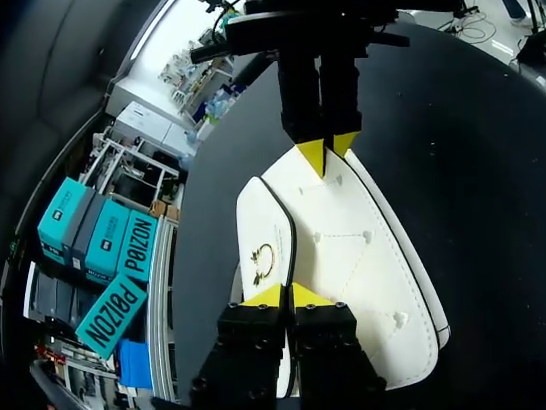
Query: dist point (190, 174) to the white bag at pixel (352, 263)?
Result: About 68.5 centimeters.
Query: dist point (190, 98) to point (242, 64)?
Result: About 403.3 centimeters.
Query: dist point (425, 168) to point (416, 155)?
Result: About 1.6 centimeters.
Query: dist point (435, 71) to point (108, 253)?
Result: About 111.6 centimeters.
